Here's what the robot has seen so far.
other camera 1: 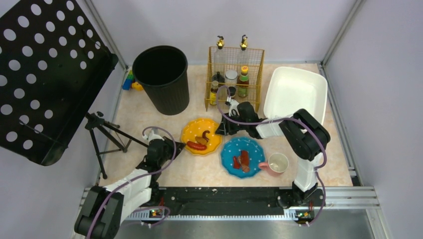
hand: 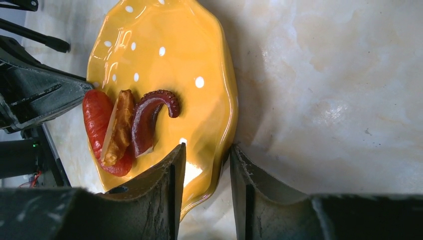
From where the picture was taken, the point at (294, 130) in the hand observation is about 12.7 cm away.
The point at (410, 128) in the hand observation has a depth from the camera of 9.6 cm.
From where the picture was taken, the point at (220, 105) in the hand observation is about 14.7 cm away.
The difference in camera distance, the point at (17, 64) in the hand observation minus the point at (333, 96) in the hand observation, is 9.3 cm.
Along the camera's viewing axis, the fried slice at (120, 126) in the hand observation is 18.5 cm out.
